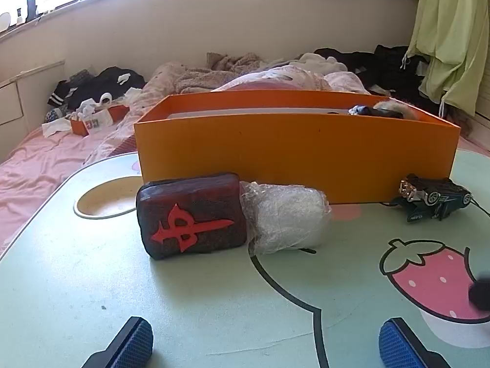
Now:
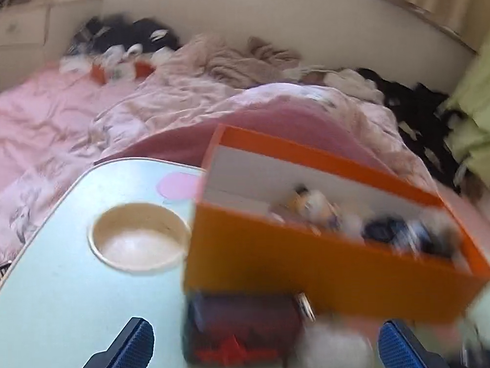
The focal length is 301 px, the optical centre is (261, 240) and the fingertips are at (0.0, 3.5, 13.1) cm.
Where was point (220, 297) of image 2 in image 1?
[165, 183]
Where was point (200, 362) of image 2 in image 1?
[159, 251]
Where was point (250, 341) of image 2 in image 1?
[195, 210]
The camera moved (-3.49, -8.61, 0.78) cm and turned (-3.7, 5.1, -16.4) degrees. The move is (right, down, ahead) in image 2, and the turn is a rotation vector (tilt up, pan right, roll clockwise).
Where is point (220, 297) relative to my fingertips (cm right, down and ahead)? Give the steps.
Match in image 1: (165, 183)
Lens distortion: small
Corrected for the turn = (165, 183) rotated by (3.7, -5.1, 16.4) degrees = (157, 131)
Disparity in y = 131 - 297 = -166 px
Pixels from centre = 131 - 240 = -109 px
Depth = (focal length × move down - pixels from centre × move ahead) / disparity = (301 × (-8.61) - (-109) × 0.78) / (-166) = (-2591.61 - (-85.02)) / (-166) = -2506.59 / (-166) = 15.1 cm
Right of the camera = (x - centre x) × depth / focal length = (220 - 261) × 15.1 / 301 = -2.1 cm
Down from the camera = (y - centre y) × depth / focal length = (297 - 240) × 15.1 / 301 = 2.9 cm
Offset = (right, down, depth) - fingertips = (-2.1, 2.9, 15.1) - (0.0, 3.5, 13.1) = (-2.1, -0.6, 2.0) cm
Between the fingers? no
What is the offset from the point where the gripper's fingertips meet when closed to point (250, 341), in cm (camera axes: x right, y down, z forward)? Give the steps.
Match in image 1: (195, 210)
Lens distortion: small
Corrected for the turn = (195, 210) rotated by (3.7, -5.1, 16.4) degrees = (180, 168)
Disparity in y = 168 - 341 = -173 px
Pixels from centre = 168 - 240 = -72 px
Depth = (focal length × move down - pixels from centre × move ahead) / disparity = (301 × (-8.61) - (-72) × 0.78) / (-173) = (-2591.61 - (-56.16)) / (-173) = -2535.45 / (-173) = 14.7 cm
Right of the camera ≈ -0.6 cm
Down from the camera ≈ 5.1 cm
Offset = (right, down, depth) - fingertips = (-0.6, 5.1, 14.7) - (0.0, 3.5, 13.1) = (-0.6, 1.6, 1.6) cm
Between the fingers? no
